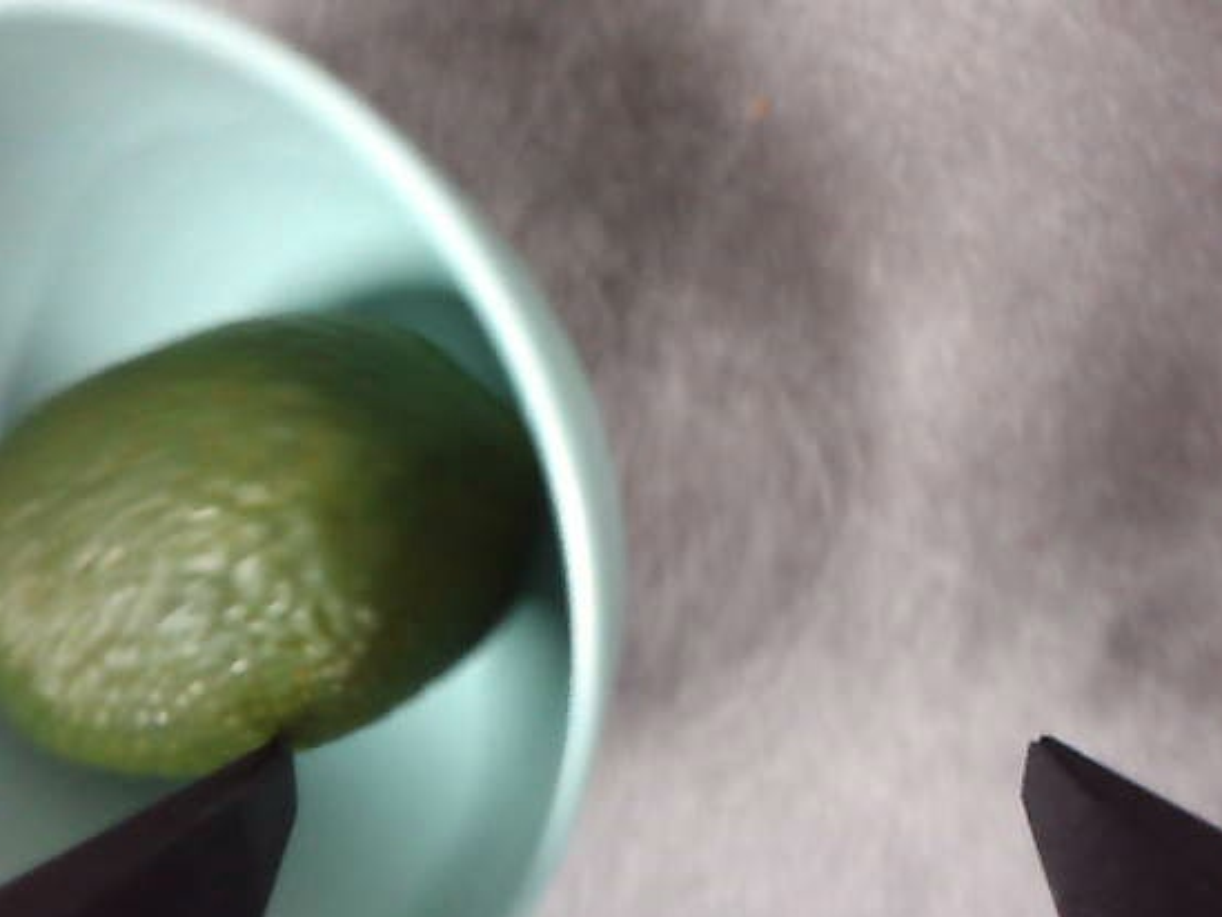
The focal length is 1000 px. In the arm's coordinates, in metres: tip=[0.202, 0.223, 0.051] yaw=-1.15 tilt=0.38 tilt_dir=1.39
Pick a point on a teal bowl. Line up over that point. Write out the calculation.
Teal bowl: pixel (152, 176)
Where the gripper would land: (725, 697)
Gap right in the picture ≈ -0.067 m
Gap up in the picture ≈ 0.071 m
Picture right, in the arm's axes = (cos(yaw), sin(yaw)) = (cos(-1.15), sin(-1.15)) = (0.408, -0.913)
Picture up, in the arm's axes = (-sin(yaw), cos(yaw)) = (0.913, 0.408)
Move = gap right · picture right + gap up · picture up = -0.067 · (0.408, -0.913) + 0.071 · (0.913, 0.408) = (0.037, 0.090) m
New position = tip + move = (0.202, 0.223) + (0.037, 0.090) = (0.239, 0.313) m
Distance to move = √(0.037² + 0.090²) = 0.097 m
Lined up before the move (within 0.02 m)? 0.097 ≥ 0.02, so no
